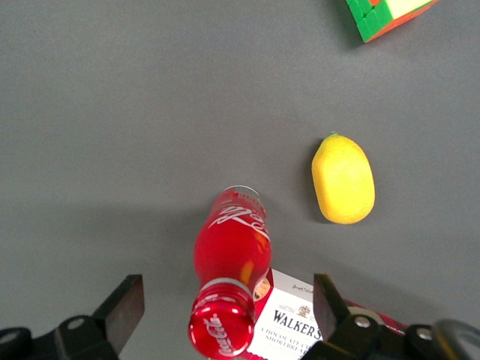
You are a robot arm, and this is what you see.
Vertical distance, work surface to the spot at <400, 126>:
0 millimetres
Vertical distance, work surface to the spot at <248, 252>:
138 millimetres
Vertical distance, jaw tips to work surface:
144 millimetres
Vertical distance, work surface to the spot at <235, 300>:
180 millimetres
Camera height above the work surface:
288 millimetres
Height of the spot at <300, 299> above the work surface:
39 millimetres
